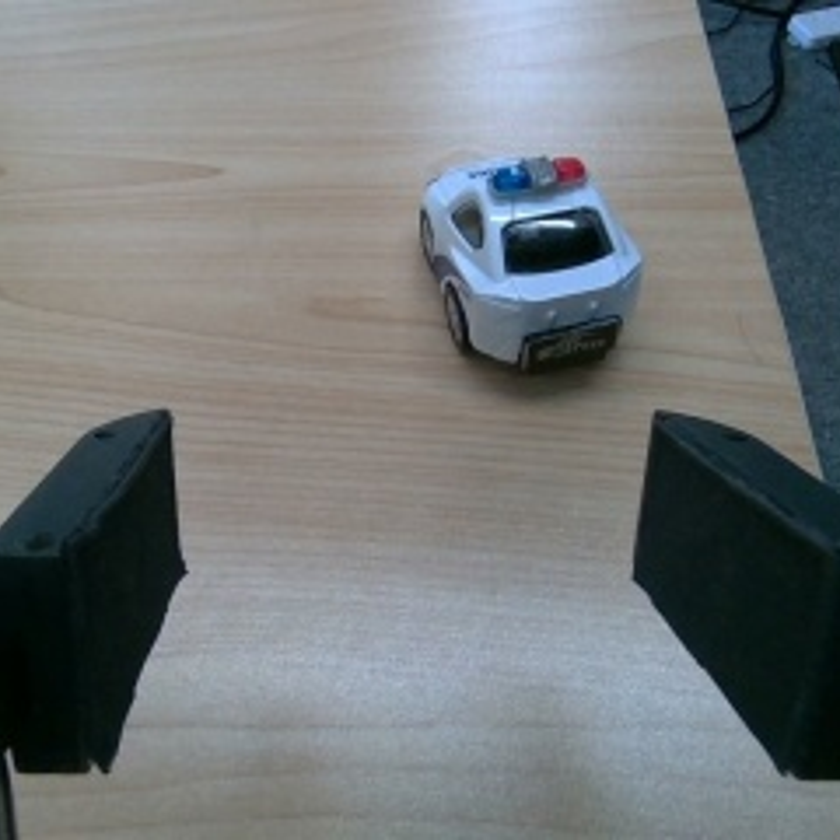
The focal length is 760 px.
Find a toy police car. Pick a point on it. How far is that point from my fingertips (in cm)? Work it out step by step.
Where the fingertips would meet: at (401, 463), depth ~ 11.2 cm
Toy police car: at (526, 243), depth ~ 16.4 cm
Ahead = object depth - fingertip depth = 16.4 - 11.2 = 5.2 cm
Right of the fingertips ~ 3.1 cm
Down from the fingertips ~ -4.4 cm
Total distance = sqrt(ahead**2 + right**2 + down**2) = sqrt(5.2**2 + 3.1**2 + (-4.4)**2) = 7.5 cm
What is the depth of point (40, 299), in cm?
20.9
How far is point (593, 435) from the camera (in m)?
0.17
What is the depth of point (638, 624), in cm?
14.7
